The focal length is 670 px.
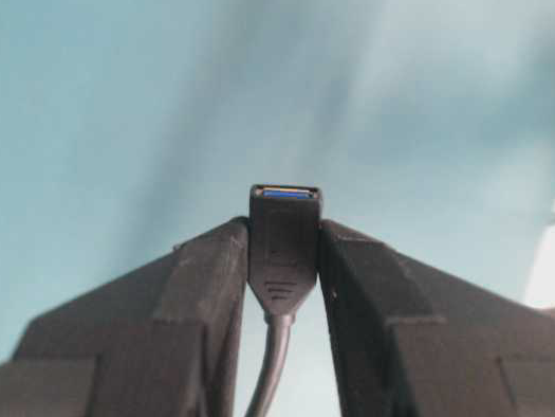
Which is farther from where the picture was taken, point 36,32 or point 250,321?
point 250,321

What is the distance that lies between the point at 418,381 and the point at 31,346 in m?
0.04

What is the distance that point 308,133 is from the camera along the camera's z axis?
13.30 inches

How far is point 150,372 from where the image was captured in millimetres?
73

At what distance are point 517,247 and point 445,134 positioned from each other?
0.294 feet

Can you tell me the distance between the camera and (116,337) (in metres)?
0.08

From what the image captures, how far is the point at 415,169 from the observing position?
1.230 feet

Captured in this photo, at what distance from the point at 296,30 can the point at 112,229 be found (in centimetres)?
13.2

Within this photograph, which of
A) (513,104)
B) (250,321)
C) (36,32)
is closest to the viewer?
(36,32)

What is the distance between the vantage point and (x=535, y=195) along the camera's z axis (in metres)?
0.42

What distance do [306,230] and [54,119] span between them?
157 mm

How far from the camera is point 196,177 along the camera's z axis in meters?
0.31

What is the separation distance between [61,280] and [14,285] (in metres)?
0.02

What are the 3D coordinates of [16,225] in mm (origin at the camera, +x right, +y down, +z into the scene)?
(-106, 7, 270)

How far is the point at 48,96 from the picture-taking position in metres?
0.27

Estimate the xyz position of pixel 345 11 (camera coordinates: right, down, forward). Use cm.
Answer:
(3.5, -10.1, 34.4)

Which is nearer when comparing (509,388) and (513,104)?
(509,388)

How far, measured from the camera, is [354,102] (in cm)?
35.1

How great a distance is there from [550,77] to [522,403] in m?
0.39

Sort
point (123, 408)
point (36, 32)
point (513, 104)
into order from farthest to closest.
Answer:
point (513, 104)
point (36, 32)
point (123, 408)

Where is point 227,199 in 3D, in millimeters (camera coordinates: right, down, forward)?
(-24, -4, 318)

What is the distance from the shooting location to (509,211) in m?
0.41

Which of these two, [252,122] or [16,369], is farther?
[252,122]
